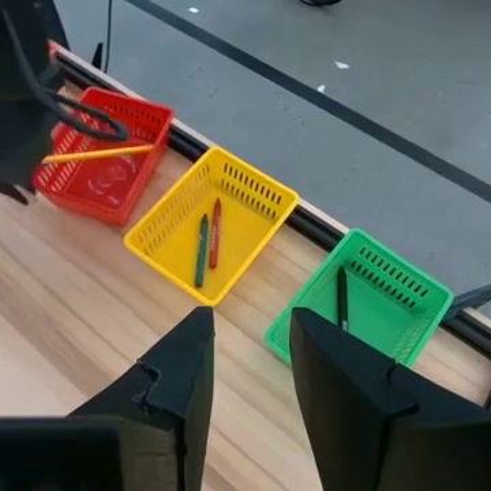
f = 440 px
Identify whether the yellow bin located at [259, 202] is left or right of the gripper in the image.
From the hand's current position, the yellow bin located at [259, 202] is to the right.
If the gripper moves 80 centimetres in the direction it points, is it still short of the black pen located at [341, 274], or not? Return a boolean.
False
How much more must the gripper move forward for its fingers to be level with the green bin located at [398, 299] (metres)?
In the gripper's forward direction, the gap from the tips to the green bin located at [398, 299] measures 0.312 metres.
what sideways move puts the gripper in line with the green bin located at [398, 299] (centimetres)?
The side-to-side move that centers the gripper on the green bin located at [398, 299] is 17.8 centimetres right.
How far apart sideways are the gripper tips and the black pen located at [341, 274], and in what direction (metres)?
The sideways correction needed to align the end effector with the black pen located at [341, 274] is 0.124 metres right.
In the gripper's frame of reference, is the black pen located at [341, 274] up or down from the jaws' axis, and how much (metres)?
The TCP, moving up or down in the gripper frame to center on the black pen located at [341, 274], needs to go 0.136 metres down.
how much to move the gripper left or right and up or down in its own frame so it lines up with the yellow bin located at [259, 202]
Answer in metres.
Aligning the claw with the yellow bin located at [259, 202] in the gripper frame takes 0.039 metres right and 0.071 metres down.
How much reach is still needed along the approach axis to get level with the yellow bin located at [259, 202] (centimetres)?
The forward distance from the fingertips along the gripper's pointing direction to the yellow bin located at [259, 202] is 38.8 centimetres.
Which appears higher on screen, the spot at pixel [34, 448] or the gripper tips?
In the 2D image, the gripper tips appear higher than the spot at pixel [34, 448].
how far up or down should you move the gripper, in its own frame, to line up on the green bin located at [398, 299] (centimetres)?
For the arm to point straight at the green bin located at [398, 299], its up/down shift in the tool frame is 15.3 centimetres down.
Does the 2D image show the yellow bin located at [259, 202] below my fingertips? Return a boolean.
False.
